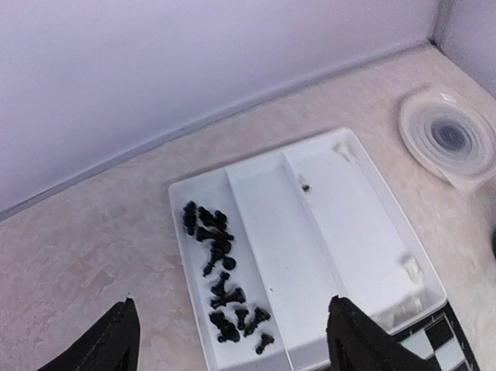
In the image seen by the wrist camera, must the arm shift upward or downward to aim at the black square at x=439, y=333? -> down
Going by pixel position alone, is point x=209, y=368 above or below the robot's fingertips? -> below
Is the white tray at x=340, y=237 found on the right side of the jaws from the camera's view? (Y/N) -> Y
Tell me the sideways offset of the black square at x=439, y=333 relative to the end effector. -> right 232 mm
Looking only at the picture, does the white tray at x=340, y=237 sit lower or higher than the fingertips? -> higher
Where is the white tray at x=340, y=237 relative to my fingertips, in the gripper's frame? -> right 138 mm, down 137 mm, forward 208 mm
